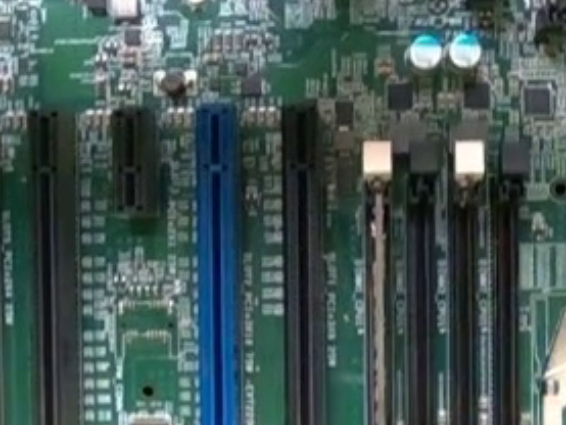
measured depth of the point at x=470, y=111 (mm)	196
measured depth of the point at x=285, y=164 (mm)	194
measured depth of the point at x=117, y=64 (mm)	205
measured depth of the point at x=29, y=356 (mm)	206
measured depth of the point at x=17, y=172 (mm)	207
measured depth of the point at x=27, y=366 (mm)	207
